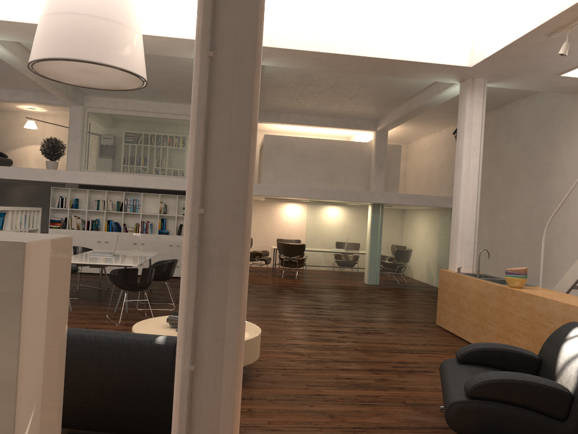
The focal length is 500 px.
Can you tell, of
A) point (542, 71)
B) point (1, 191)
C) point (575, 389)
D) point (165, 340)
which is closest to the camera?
point (165, 340)

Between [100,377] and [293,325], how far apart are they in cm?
616

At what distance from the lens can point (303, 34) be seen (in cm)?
876

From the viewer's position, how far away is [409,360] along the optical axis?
7.55 m

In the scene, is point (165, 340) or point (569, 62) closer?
point (165, 340)

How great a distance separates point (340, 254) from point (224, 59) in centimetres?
1288

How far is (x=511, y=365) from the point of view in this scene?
5.25 meters

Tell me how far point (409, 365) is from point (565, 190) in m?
5.88

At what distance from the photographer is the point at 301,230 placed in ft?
65.5

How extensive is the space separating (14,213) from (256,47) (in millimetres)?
9462

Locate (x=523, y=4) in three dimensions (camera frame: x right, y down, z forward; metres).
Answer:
(3.53, -3.19, 7.54)

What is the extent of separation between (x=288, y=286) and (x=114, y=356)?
11.2 meters

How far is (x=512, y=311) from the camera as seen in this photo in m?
7.61

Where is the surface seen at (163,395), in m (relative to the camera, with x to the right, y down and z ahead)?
(-0.90, 1.29, 3.61)

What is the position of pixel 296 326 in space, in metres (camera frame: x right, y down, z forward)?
(0.13, 2.06, 9.40)

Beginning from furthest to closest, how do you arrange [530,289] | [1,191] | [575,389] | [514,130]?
[1,191] → [514,130] → [530,289] → [575,389]

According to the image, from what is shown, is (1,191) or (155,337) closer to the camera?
(155,337)

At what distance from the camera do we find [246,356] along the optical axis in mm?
5981

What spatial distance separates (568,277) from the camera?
29.0 ft

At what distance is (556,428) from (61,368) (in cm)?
382

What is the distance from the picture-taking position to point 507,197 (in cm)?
1278

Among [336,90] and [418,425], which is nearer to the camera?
[418,425]

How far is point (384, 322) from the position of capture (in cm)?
1033
